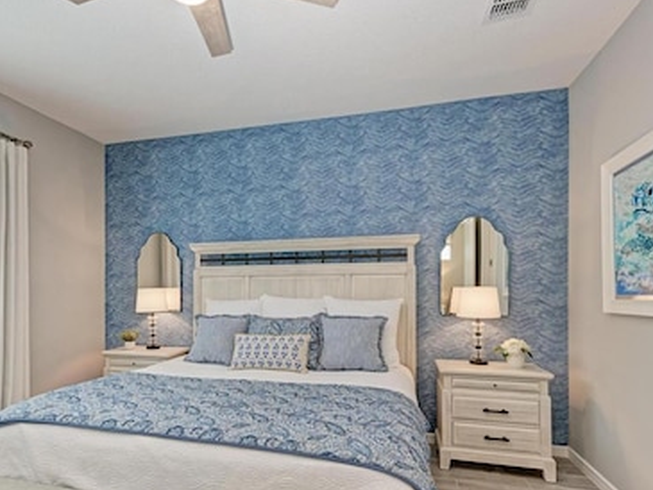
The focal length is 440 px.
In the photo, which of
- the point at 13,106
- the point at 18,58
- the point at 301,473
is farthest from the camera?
the point at 13,106

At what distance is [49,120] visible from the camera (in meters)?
3.65

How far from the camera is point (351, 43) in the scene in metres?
2.80

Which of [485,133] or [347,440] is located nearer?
[347,440]

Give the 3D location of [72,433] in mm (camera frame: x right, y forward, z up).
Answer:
(-1074, 1659, -798)

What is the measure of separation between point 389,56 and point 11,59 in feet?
7.98

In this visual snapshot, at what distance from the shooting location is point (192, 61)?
2892mm

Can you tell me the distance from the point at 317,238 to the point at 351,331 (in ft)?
3.39

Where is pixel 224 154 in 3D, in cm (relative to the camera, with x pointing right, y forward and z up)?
(-98, 410, 82)

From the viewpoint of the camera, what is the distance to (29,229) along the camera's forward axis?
3328 millimetres

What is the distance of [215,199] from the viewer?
4089 mm

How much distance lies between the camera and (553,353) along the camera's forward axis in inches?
135

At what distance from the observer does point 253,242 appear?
3886mm

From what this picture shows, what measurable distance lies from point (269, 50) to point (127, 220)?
2.38 meters

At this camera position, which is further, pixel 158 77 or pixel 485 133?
pixel 485 133

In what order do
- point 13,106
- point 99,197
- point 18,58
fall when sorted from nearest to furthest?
1. point 18,58
2. point 13,106
3. point 99,197

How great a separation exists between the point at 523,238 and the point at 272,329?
205 cm

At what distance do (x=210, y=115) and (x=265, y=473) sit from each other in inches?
122

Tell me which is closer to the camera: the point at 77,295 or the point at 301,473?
the point at 301,473

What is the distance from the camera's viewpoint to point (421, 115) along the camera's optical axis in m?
3.77

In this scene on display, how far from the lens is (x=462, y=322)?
3555 mm

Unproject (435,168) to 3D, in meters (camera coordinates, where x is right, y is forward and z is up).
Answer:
(0.85, 3.71, 0.58)

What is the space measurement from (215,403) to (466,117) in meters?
2.93
